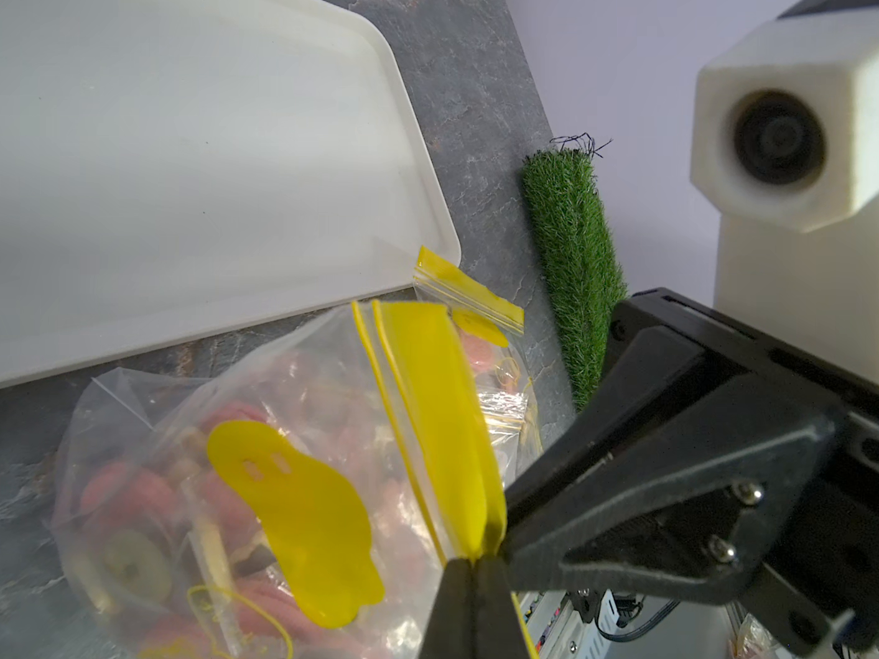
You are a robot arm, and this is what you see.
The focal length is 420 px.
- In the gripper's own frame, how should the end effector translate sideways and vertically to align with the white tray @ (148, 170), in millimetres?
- Shift 176 millimetres left and 64 millimetres up.
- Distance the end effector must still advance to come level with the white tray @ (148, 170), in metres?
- Approx. 0.189 metres.
